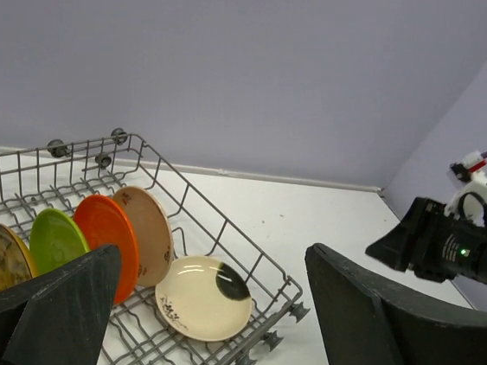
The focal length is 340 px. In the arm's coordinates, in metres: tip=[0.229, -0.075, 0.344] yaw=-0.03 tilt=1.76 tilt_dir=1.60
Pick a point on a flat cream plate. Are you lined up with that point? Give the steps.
Flat cream plate: pixel (202, 297)
Spot straight below the gripper: below the picture
Error right in the picture ≈ 0.070 m
Error up in the picture ≈ 0.219 m
Picture right, in the arm's axes = (cos(yaw), sin(yaw)) = (cos(-0.03), sin(-0.03)) = (1.000, -0.030)
Picture up, in the arm's axes = (-sin(yaw), cos(yaw)) = (0.030, 1.000)
Move = error right × picture right + error up × picture up = 0.070 × (1.000, -0.030) + 0.219 × (0.030, 1.000) = (0.077, 0.217) m
New position = tip + move = (0.229, -0.075) + (0.077, 0.217) = (0.306, 0.142) m
Length of the move = √(0.077² + 0.217²) = 0.230 m
Lined up (within 0.02 m)? 0.230 ≥ 0.02, so no
